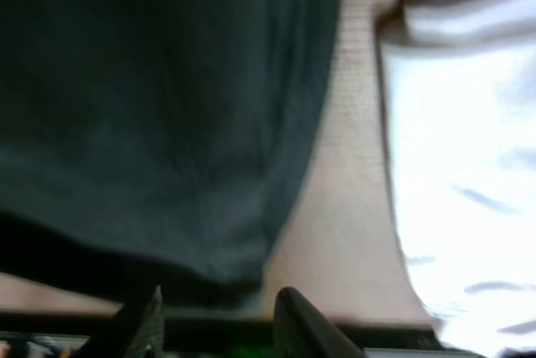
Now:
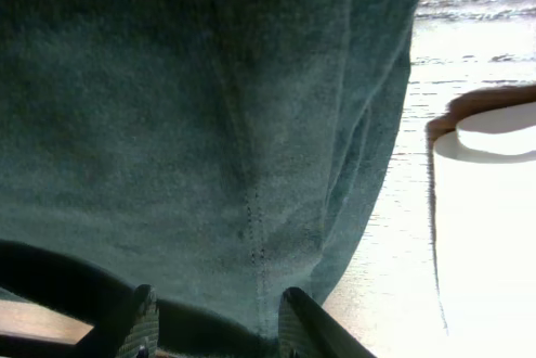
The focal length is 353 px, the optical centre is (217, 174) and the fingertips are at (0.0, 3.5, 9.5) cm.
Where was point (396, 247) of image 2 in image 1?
[348, 171]
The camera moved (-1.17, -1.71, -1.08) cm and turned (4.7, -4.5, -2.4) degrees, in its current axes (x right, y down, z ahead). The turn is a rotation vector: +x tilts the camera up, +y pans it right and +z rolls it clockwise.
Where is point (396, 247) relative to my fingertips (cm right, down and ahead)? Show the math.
In image 1: (348, 171)
Lens distortion: small
With the camera's turn undone = (348, 171) rotated by (-4.7, 4.5, 2.4) degrees = (380, 207)
Parallax in y = 207 - 247 = -40 px
Pixels from centre = 207 - 174 = 33 px
Depth = (focal length · move down - pixels from centre · move ahead) / parallax = (353 · (-1.71) - 33 · (-1.08)) / (-40) = (-603.63 - (-35.64)) / (-40) = -567.99 / (-40) = 14.2 cm
Right of the camera = (x - centre x) · depth / focal length = (396 - 217) · 14.2 / 353 = 7.2 cm
Down from the camera = (y - centre y) · depth / focal length = (247 - 174) · 14.2 / 353 = 2.9 cm
Offset = (right, down, depth) - fingertips = (7.2, 2.9, 14.2) - (0.0, 3.5, 9.5) = (7.2, -0.6, 4.7) cm
Between the fingers? no
